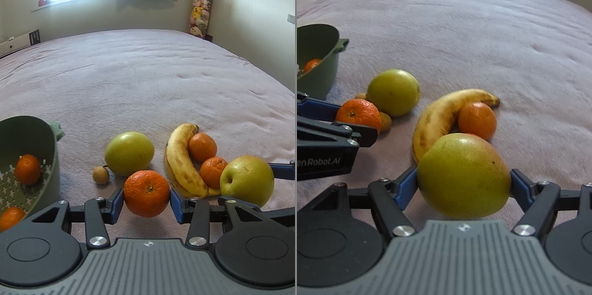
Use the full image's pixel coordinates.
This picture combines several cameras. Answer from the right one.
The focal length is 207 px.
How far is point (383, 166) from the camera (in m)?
0.218
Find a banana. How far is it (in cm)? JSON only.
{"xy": [440, 113], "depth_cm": 24.3}
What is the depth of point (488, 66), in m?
0.371
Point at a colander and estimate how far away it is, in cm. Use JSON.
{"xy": [316, 47], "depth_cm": 29.3}
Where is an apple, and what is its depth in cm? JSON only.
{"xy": [463, 177], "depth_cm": 11.3}
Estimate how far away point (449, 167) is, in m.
0.114
